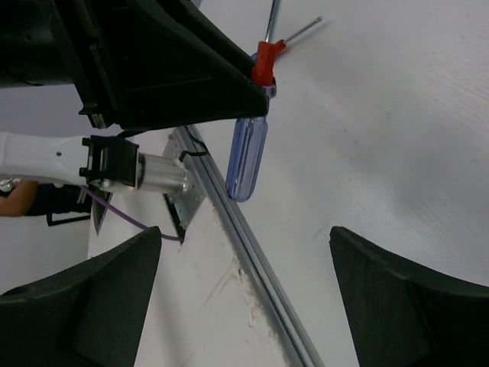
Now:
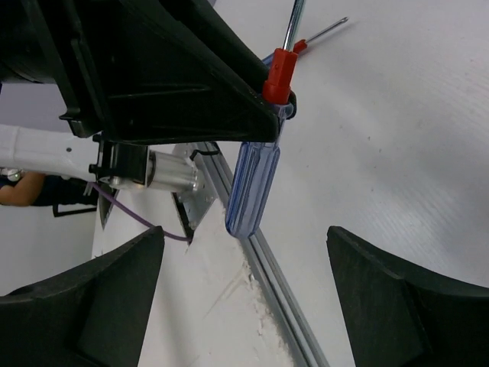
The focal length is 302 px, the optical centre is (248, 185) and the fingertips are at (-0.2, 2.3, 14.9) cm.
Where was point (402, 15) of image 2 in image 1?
[370, 14]
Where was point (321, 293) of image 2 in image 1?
[307, 283]
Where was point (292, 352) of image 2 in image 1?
[281, 341]
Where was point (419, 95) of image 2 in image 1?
[388, 88]
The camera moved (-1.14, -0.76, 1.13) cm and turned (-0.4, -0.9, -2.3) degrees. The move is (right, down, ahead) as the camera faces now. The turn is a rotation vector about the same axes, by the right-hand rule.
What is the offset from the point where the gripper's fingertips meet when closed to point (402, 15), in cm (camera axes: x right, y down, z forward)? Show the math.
Match in image 1: (370, 14)
Lens distortion: small
Without the rotation = (370, 14) rotated by (0.4, 0.9, 2.3) degrees = (383, 15)
Disparity in x = 383 − 402 = -19 px
Pixels from centre = 383 − 248 = 135 px
Depth = (focal length × move right − pixels from centre × move ahead) / disparity = (302 × (-1.14) − 135 × 1.13) / (-19) = (-344.28 − 152.55) / (-19) = -496.83 / (-19) = 26.1 cm
Right of the camera ≈ 13.5 cm
Down from the camera ≈ -14.9 cm
From the fingertips = (right, down, depth) − fingertips = (13.5, -14.9, 26.1) − (-0.2, 2.3, 14.9) = (13.7, -17.2, 11.2) cm
Between the fingers? no
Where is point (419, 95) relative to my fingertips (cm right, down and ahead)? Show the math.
Match in image 1: (388, 88)
Lens distortion: small
Without the rotation = (388, 88) rotated by (0.4, 0.9, 2.3) degrees = (398, 91)
Disparity in x = 398 − 419 = -21 px
Pixels from centre = 398 − 248 = 150 px
Depth = (focal length × move right − pixels from centre × move ahead) / disparity = (302 × (-1.14) − 150 × 1.13) / (-21) = (-344.28 − 169.5) / (-21) = -513.78 / (-21) = 24.5 cm
Right of the camera ≈ 14.2 cm
Down from the camera ≈ -7.3 cm
From the fingertips = (right, down, depth) − fingertips = (14.2, -7.3, 24.5) − (-0.2, 2.3, 14.9) = (14.4, -9.6, 9.6) cm
Between the fingers? no
